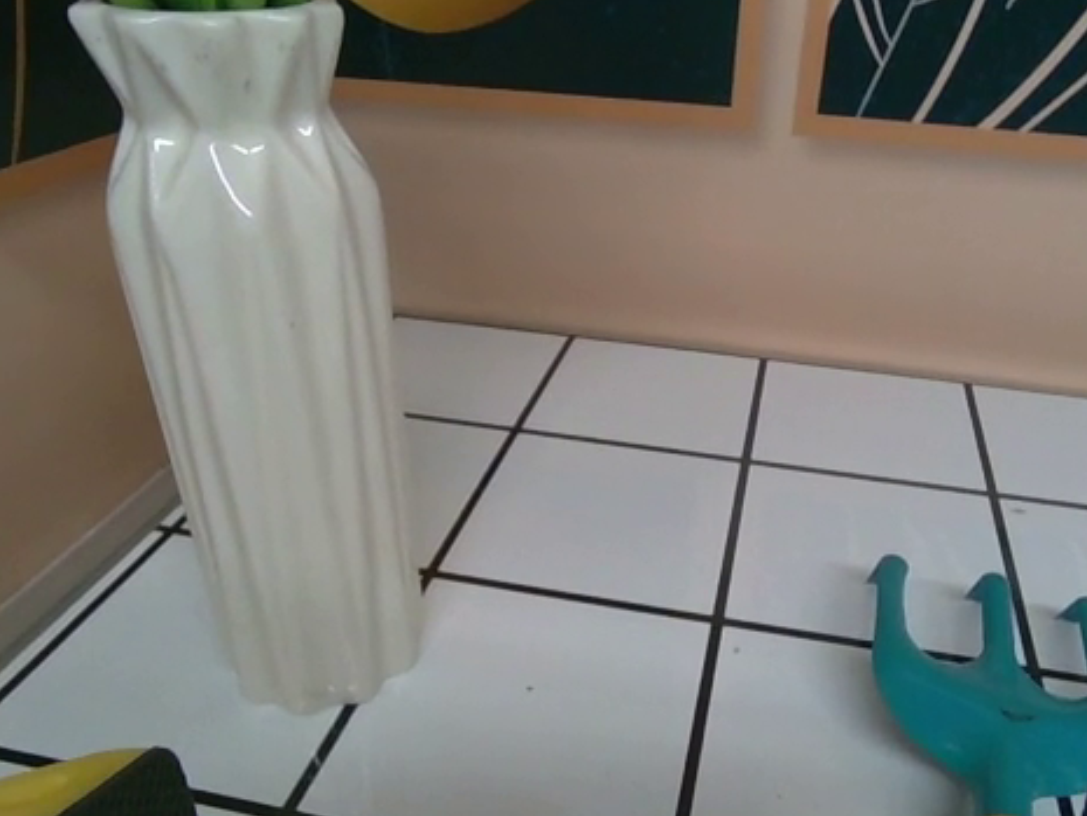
In the real world, how wide is the white vase? [inches]
2.2 inches.
the teal hand rake vs the white vase, which is further away
The teal hand rake.
